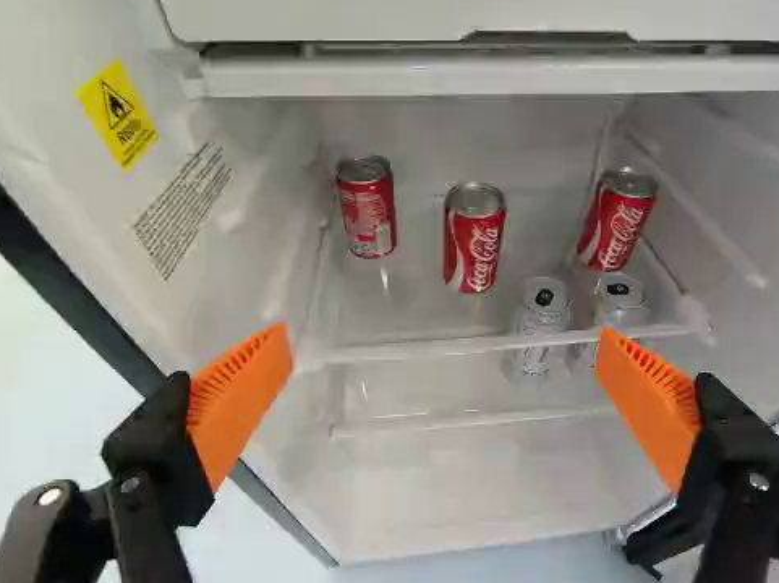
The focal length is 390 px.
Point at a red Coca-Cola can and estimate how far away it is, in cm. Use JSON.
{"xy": [473, 208], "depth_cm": 34.5}
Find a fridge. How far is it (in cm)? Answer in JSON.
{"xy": [718, 18], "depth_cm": 18.5}
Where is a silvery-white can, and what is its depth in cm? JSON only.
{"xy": [546, 313], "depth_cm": 41.1}
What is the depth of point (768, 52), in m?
0.207
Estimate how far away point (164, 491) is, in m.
0.102
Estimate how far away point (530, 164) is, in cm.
53.8
